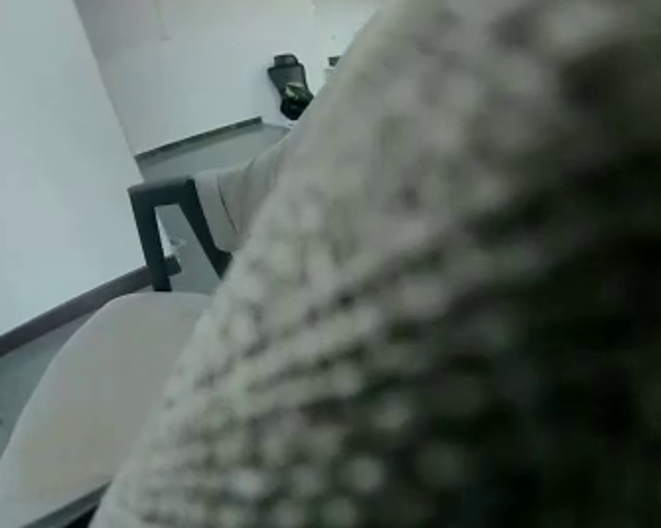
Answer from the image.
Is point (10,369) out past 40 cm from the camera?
Yes

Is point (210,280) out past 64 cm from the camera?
Yes

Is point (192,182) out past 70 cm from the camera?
No

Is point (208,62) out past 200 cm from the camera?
Yes

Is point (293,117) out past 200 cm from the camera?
Yes

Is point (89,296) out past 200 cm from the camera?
No

